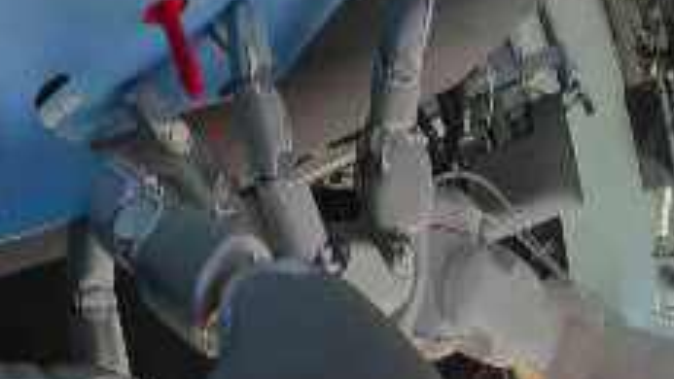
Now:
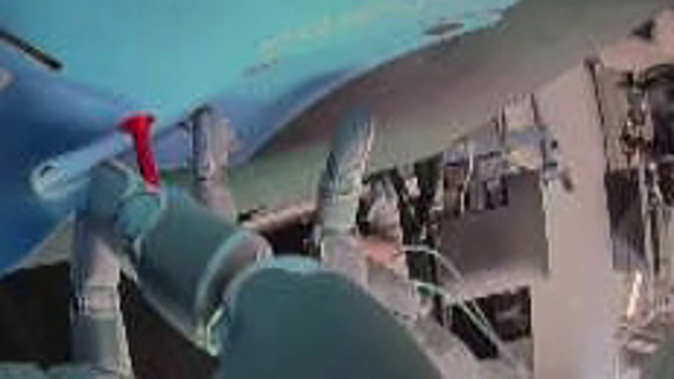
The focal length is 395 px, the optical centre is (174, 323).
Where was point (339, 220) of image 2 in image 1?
[400, 116]
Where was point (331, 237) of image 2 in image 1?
[392, 140]
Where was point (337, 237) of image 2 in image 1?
[398, 139]
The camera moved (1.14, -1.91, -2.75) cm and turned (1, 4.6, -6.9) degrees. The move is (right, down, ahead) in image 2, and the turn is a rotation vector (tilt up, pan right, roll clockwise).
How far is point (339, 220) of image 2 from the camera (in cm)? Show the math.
Match in image 1: (400, 116)
Lens distortion: too large to triangulate
Depth ≈ 20.8 cm
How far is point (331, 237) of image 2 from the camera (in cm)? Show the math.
Match in image 1: (392, 140)
Lens distortion: too large to triangulate
Depth ≈ 21.4 cm
